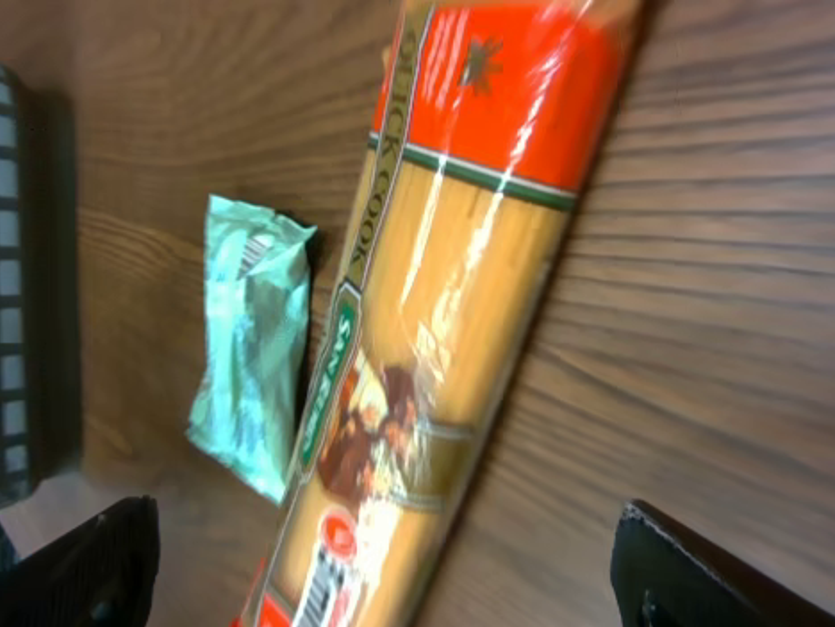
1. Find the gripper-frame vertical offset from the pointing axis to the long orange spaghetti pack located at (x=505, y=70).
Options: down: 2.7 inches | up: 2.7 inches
up: 2.7 inches
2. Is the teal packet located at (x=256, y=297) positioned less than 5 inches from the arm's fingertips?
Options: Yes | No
No
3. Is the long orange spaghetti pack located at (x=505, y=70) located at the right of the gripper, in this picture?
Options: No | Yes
Yes
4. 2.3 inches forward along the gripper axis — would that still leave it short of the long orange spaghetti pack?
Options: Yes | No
Yes
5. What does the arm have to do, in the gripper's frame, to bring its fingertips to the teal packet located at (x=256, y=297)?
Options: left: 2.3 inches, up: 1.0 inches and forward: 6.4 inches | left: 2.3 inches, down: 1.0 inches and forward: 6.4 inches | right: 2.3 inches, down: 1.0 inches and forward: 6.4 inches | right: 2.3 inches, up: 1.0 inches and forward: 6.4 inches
left: 2.3 inches, down: 1.0 inches and forward: 6.4 inches
